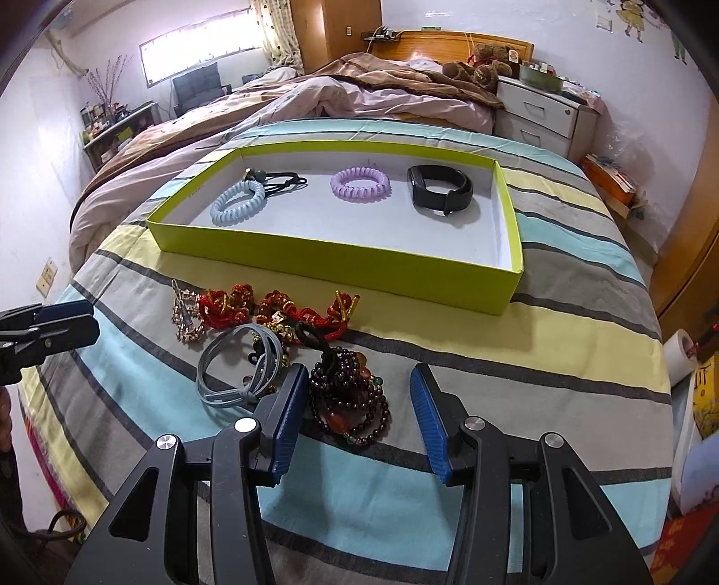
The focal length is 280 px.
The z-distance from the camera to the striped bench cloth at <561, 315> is 14 cm.
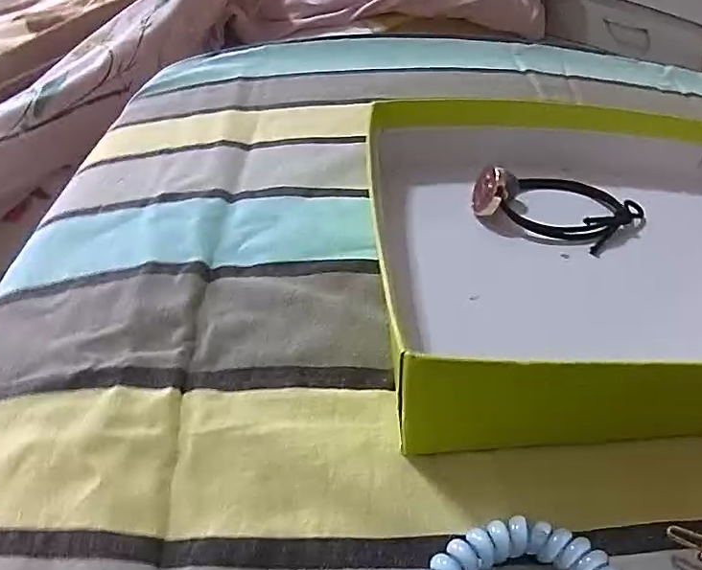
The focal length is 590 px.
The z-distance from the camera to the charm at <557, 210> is 23 cm.
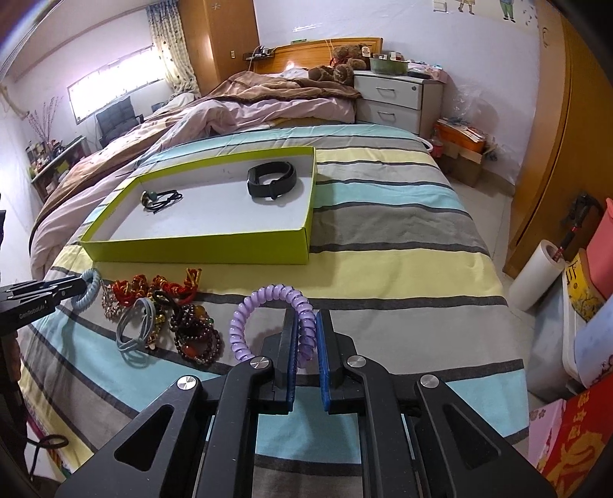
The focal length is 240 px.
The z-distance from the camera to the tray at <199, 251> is 17 cm.
